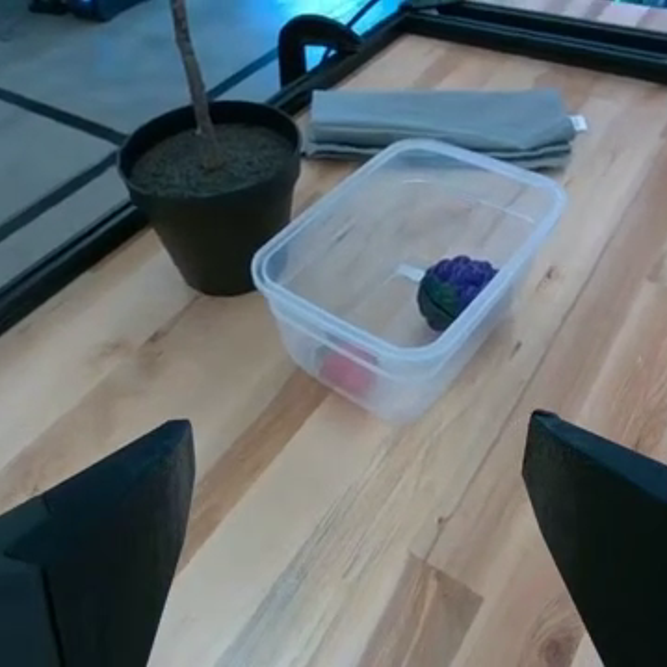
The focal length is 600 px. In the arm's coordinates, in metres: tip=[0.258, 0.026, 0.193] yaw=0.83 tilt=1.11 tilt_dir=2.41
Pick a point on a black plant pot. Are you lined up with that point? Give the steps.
Black plant pot: pixel (212, 229)
Where the gripper would land if it went straight down: below the image
Error right in the image ≈ -0.067 m
Error up in the image ≈ 0.248 m
Image right, in the arm's axes = (cos(yaw), sin(yaw)) = (cos(0.83), sin(0.83)) = (0.675, 0.738)
Image up, in the arm's axes = (-sin(yaw), cos(yaw)) = (-0.738, 0.675)
Move = error right * image right + error up * image up = -0.067 * (0.675, 0.738) + 0.248 * (-0.738, 0.675) = (-0.228, 0.118) m
Target = tip + move = (0.258, 0.026) + (-0.228, 0.118) = (0.030, 0.144) m
Length of the move = sqrt((-0.228)^2 + 0.118^2) = 0.257 m
Lined up (within 0.02 m)? 0.257 >= 0.02, so no
